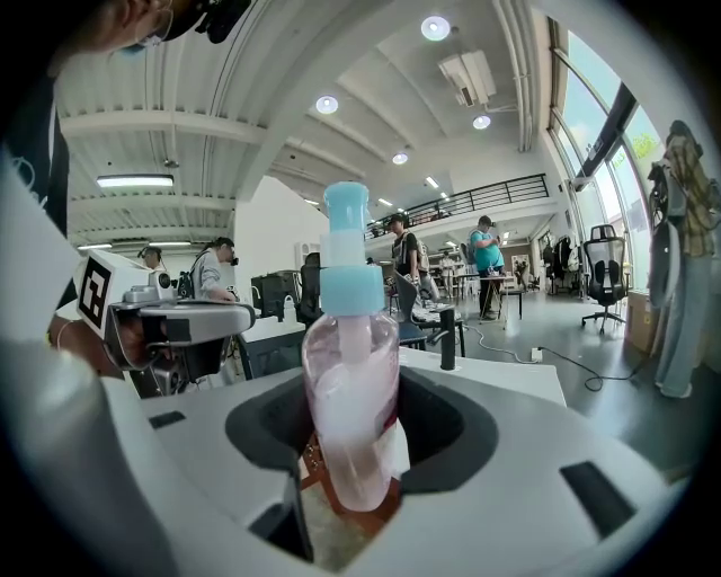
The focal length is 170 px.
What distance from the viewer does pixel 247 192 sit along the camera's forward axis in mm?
2124

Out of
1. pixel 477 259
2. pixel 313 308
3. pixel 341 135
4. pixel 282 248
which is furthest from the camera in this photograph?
pixel 341 135

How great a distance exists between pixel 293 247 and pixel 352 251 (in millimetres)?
4043

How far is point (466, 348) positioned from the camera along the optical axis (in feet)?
4.680

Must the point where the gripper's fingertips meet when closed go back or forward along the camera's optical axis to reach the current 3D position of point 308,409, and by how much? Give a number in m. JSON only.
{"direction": "back", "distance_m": 0.032}

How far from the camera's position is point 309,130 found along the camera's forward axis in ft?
13.739

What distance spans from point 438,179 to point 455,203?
1.182 m

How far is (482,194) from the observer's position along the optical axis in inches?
173.61

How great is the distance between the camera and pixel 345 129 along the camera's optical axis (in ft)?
13.978

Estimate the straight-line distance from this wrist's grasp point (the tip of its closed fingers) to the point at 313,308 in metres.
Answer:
1.912

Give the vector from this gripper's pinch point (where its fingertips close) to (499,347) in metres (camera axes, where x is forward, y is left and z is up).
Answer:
(1.188, -1.340, -0.541)

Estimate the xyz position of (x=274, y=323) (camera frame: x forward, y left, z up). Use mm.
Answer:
(1245, 678, -306)

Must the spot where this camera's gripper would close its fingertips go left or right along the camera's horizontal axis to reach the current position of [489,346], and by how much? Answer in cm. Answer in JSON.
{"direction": "right", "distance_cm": 127.2}

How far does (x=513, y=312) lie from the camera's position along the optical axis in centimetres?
224.9

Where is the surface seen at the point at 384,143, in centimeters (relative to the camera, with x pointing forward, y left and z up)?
(502.9, -89.5, 511.2)

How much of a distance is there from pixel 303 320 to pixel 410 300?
1366 mm

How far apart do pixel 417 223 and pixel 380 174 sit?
9.060 feet

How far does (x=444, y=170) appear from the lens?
501.5 centimetres

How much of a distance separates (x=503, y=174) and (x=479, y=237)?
4096 mm

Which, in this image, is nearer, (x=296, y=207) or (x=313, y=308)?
(x=313, y=308)

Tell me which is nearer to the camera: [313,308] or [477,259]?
[313,308]

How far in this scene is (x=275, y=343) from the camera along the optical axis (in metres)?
0.940

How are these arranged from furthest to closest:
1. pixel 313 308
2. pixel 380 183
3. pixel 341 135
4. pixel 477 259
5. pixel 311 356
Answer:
pixel 380 183
pixel 341 135
pixel 477 259
pixel 313 308
pixel 311 356

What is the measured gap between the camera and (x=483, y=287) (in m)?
2.156

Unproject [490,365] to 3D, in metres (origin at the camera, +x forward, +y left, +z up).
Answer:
(0.375, -0.361, -0.222)

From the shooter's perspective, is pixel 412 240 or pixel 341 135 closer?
pixel 412 240

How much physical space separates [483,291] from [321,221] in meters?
4.101
